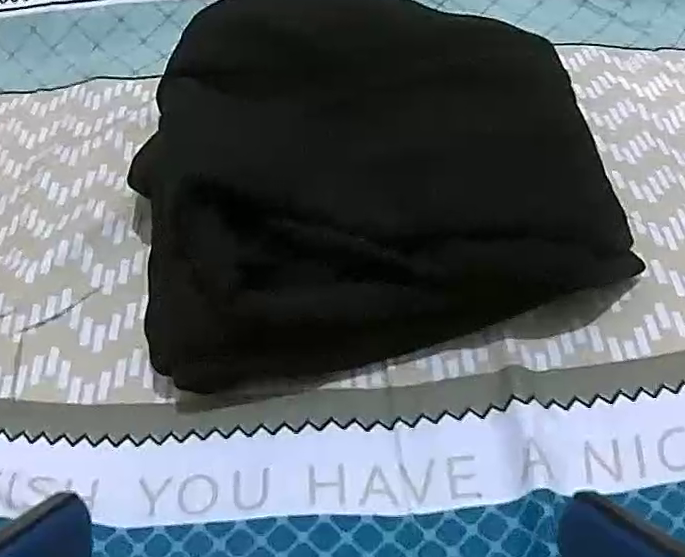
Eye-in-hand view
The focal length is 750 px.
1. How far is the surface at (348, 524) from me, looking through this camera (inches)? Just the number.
10.3
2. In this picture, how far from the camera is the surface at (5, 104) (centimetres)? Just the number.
47.6
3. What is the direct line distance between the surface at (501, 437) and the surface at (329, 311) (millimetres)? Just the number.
83
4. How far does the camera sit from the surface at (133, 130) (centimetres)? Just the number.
43.4
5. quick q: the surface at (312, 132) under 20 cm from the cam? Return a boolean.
False
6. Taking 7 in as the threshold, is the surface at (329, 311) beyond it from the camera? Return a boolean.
True
